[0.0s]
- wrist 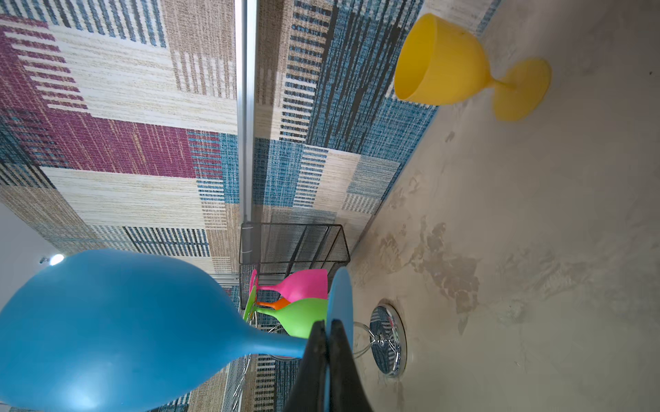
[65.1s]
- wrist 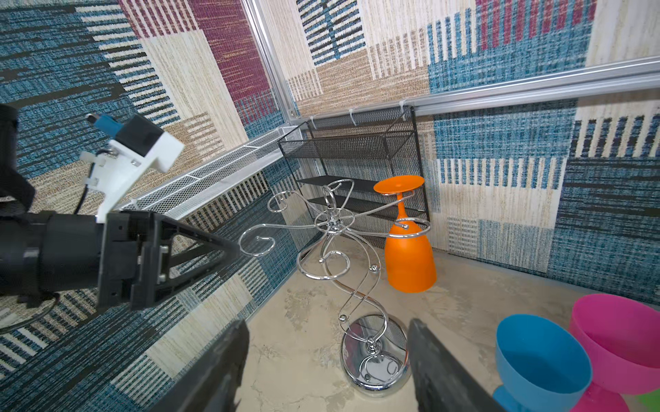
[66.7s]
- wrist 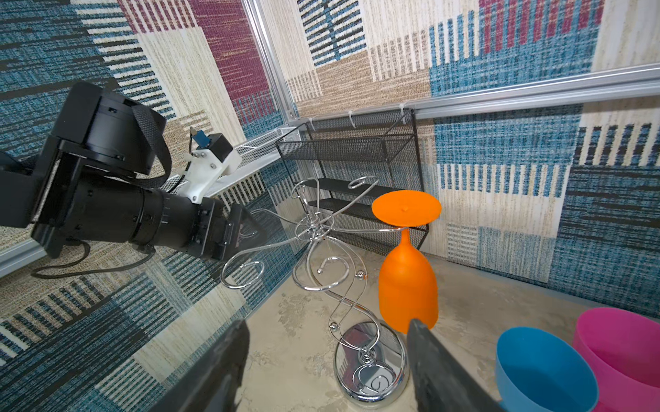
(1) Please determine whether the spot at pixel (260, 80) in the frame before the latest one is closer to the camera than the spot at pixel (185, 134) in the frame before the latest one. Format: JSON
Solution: {"answer": false}
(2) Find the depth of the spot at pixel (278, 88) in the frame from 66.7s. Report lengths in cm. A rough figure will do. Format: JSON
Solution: {"answer_cm": 68}
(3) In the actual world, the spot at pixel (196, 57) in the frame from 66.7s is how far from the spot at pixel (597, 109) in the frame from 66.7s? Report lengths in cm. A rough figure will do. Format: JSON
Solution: {"answer_cm": 75}
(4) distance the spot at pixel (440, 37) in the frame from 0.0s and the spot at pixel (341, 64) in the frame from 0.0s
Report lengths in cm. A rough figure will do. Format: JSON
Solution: {"answer_cm": 23}
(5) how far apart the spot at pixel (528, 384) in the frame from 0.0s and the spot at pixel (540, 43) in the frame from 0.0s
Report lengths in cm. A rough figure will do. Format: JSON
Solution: {"answer_cm": 40}
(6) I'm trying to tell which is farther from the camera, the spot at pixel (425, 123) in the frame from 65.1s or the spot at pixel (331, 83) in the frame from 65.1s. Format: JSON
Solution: {"answer": "spot at pixel (331, 83) in the frame from 65.1s"}
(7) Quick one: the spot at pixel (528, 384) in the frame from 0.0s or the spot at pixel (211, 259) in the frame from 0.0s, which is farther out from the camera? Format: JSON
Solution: {"answer": "spot at pixel (211, 259) in the frame from 0.0s"}
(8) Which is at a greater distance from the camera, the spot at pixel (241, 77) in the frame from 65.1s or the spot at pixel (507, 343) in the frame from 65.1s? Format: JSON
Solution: {"answer": "spot at pixel (241, 77) in the frame from 65.1s"}
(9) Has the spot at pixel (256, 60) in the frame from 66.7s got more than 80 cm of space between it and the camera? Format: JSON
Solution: {"answer": false}
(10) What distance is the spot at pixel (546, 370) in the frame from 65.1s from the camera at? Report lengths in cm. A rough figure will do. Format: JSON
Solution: {"answer_cm": 30}
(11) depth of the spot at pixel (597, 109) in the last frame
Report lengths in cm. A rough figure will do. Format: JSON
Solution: {"answer_cm": 34}
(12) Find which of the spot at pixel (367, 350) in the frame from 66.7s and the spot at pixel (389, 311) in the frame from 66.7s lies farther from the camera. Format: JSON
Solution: {"answer": "spot at pixel (367, 350) in the frame from 66.7s"}
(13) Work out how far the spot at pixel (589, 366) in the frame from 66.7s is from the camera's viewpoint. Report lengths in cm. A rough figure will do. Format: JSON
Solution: {"answer_cm": 24}
